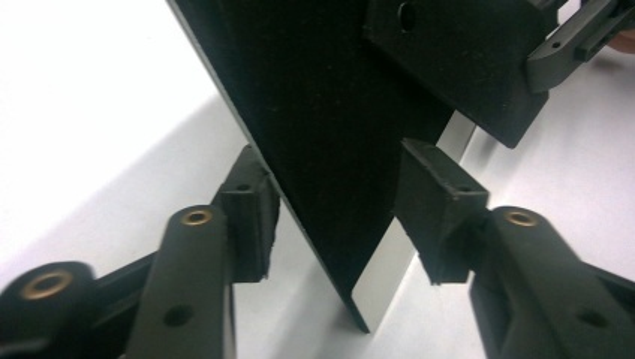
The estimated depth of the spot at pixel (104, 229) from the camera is 14.0 centimeters.
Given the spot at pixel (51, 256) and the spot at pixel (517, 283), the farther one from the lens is the spot at pixel (51, 256).
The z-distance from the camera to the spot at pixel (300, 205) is 8.6 centimeters.
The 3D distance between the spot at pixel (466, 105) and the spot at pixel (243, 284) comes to 11.5 centimeters.
